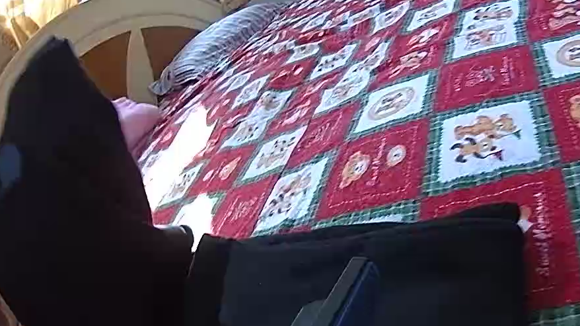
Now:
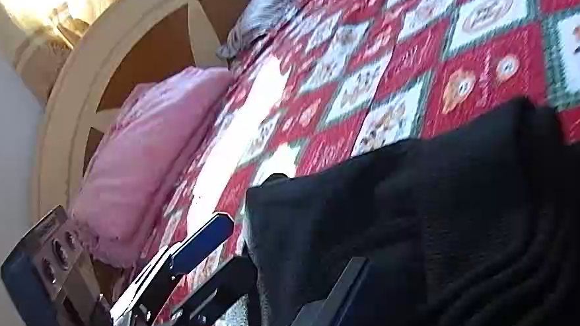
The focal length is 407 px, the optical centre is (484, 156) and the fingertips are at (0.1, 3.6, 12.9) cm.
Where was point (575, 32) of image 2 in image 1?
[455, 130]
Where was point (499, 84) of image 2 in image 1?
[387, 169]
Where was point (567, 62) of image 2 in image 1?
[443, 156]
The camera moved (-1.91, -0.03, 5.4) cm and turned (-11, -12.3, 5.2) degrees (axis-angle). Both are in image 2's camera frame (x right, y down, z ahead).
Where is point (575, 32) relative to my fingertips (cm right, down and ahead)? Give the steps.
Same point in image 1: (455, 130)
Lens distortion: too large to triangulate
Estimated depth ≈ 25.3 cm
Right of the camera ≈ 6.0 cm
Down from the camera ≈ -8.1 cm
Offset = (right, down, depth) - fingertips = (6.0, -8.1, 25.3) - (0.1, 3.6, 12.9) = (5.9, -11.7, 12.4) cm
Would closing now pinch that exact spot? no
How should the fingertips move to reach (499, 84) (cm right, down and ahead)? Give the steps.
Same point in image 1: (387, 169)
Lens distortion: too large to triangulate
Estimated depth ≈ 26.0 cm
Right of the camera = (x - centre x) × depth / focal length = (499 - 484) × 26.0 / 407 = 1.0 cm
Down from the camera = (y - centre y) × depth / focal length = (84 - 156) × 26.0 / 407 = -4.6 cm
Offset = (right, down, depth) - fingertips = (1.0, -4.6, 26.0) - (0.1, 3.6, 12.9) = (0.9, -8.2, 13.1) cm
Would closing now pinch that exact spot? no
